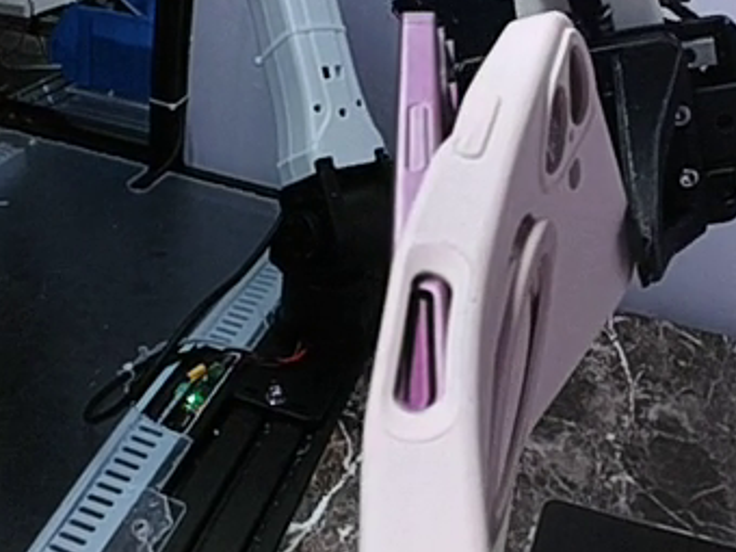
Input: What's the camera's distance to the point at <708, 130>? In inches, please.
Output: 8.8
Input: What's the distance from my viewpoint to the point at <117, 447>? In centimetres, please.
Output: 45.2
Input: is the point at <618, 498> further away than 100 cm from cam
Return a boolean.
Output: False
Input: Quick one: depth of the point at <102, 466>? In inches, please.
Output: 17.2
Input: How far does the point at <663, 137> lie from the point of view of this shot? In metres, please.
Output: 0.186
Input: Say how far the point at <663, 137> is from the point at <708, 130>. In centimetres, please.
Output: 5.1
